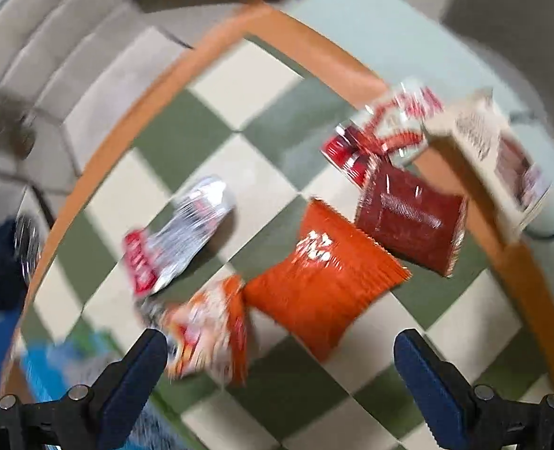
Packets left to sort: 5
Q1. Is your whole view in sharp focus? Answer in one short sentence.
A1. No, parts of the view are blurry, especially towards the edges.

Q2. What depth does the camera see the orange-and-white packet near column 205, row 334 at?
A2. about 18.8 cm

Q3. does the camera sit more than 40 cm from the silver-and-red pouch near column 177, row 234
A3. no

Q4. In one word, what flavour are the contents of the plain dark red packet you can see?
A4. Unknown

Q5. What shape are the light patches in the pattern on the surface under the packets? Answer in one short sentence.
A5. They are square, like those on a checkerboard.

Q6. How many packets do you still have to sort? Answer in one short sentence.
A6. I still have 5 packets to sort.

